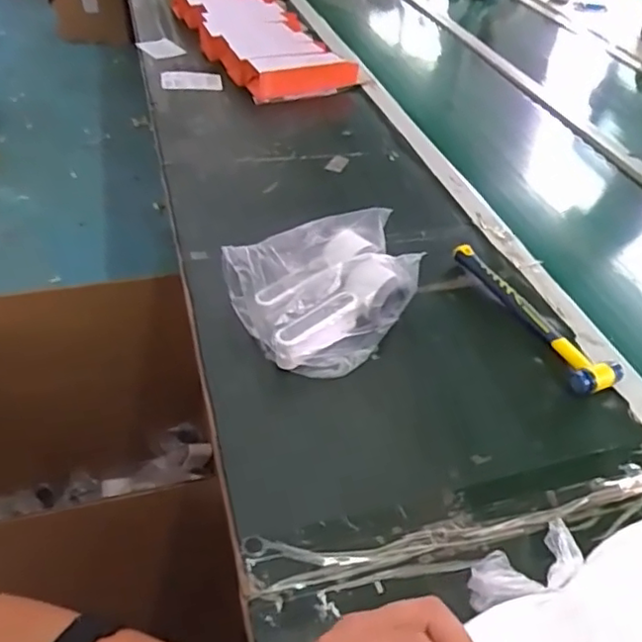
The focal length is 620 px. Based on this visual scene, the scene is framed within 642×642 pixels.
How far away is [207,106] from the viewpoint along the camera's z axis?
43.10 inches

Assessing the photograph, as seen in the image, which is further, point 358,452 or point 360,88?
point 360,88

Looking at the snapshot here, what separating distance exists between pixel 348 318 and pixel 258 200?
310 mm

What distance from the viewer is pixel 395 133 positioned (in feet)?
3.38

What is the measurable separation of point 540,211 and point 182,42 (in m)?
1.30

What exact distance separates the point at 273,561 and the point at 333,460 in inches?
4.56

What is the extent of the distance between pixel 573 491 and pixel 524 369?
145 millimetres

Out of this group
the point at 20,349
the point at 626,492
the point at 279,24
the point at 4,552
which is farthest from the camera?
the point at 279,24

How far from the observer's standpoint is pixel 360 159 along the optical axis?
98.8 centimetres

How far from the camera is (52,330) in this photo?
0.96 meters

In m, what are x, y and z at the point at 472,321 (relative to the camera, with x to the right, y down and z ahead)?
(0.172, 0.001, 0.710)

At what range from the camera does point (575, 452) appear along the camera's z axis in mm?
587

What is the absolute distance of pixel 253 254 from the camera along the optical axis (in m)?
0.67

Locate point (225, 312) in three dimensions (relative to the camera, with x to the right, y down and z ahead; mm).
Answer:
(-106, -10, 692)

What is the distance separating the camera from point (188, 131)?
1.01 m

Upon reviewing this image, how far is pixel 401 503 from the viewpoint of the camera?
1.770 ft

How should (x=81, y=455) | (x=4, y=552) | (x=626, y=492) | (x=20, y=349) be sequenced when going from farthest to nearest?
1. (x=81, y=455)
2. (x=20, y=349)
3. (x=4, y=552)
4. (x=626, y=492)

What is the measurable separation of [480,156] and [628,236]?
2.036ft

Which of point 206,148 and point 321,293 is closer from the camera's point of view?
point 321,293

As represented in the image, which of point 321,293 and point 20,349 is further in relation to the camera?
point 20,349

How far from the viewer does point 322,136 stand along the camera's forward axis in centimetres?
102.0

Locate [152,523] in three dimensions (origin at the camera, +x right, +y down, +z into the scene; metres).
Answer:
(-0.173, 0.207, 0.656)

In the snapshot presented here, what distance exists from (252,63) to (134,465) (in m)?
0.75
